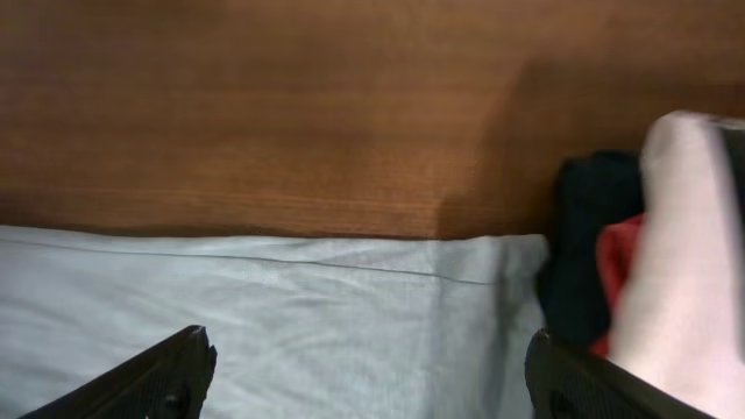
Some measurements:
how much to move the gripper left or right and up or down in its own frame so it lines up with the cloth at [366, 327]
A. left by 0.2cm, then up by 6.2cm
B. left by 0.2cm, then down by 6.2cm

B

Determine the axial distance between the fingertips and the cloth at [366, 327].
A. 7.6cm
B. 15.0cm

A

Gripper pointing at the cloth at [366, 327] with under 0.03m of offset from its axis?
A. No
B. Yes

A

